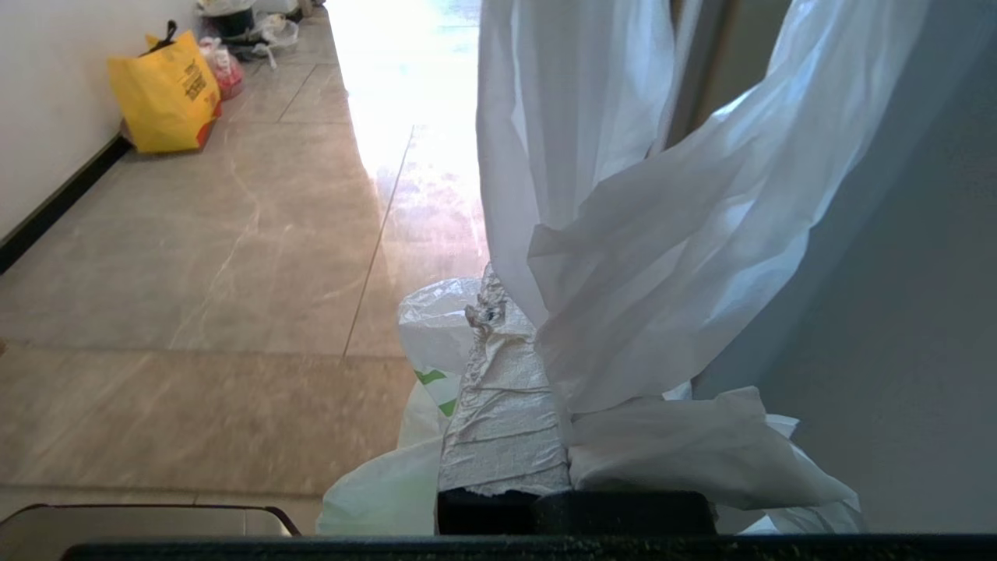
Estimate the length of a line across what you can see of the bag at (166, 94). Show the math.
Actual span ≈ 26.1 cm
Edges: (122, 111), (213, 77)
Apparent span = √((213 − 122)² + (111 − 77)²) = 97 px
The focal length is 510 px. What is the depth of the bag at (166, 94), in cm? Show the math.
Depth = focal length × actual span / apparent span = 510 × 26.1 / 97 = 137.2 cm
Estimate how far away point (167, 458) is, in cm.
78.2
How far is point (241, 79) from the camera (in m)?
1.630
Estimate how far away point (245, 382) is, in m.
0.882
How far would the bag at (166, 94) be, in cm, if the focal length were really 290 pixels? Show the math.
Depth = focal length × actual span / apparent span = 290 × 26.1 / 97 = 78.0 cm
